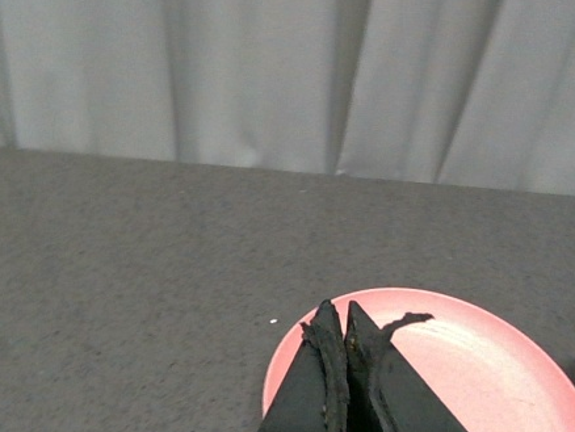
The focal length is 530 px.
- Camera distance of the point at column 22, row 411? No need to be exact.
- 14 inches
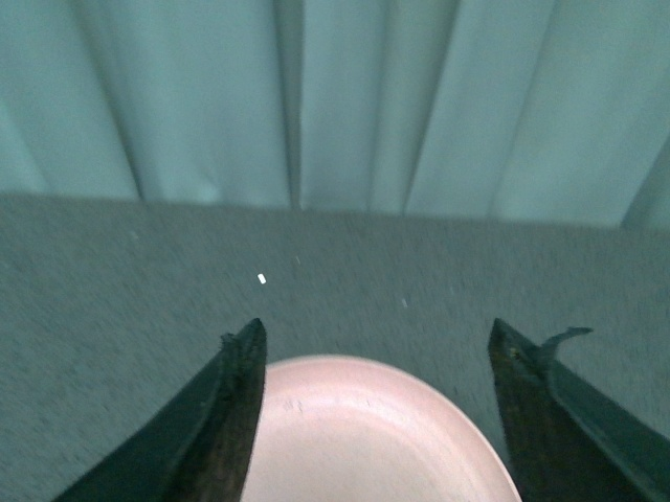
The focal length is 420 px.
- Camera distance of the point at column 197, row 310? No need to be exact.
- 15 inches
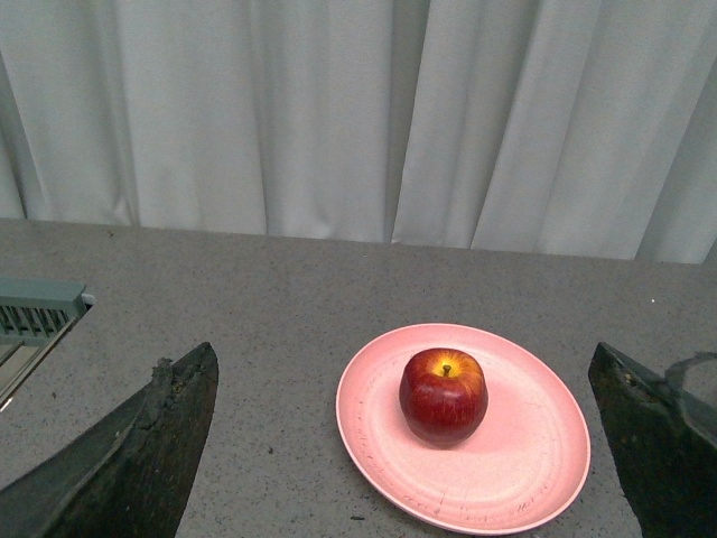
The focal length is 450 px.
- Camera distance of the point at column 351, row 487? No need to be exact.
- 14 inches
